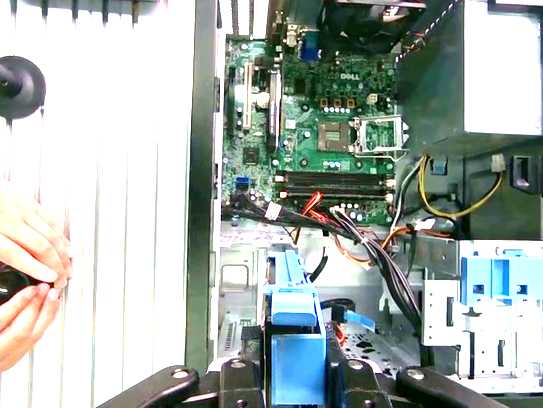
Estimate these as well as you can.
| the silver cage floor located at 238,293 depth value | 45.3 cm. |
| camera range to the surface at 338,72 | 45.8 cm. |
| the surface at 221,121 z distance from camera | 29.6 cm. |
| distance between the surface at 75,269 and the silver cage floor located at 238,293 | 21.8 cm. |
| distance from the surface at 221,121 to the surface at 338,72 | 23.8 cm. |
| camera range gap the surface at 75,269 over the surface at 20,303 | 6.3 cm. |
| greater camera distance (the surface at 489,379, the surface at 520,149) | The surface at 520,149. |
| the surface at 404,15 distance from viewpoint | 34.8 cm. |
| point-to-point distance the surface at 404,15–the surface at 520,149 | 19.1 cm. |
